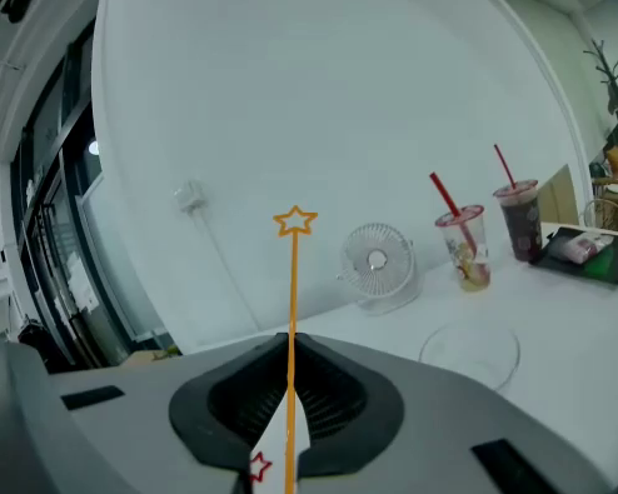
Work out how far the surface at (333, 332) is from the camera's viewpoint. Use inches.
15.9 in
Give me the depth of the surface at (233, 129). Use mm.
502 mm
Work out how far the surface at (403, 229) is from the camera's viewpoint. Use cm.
54.0 cm
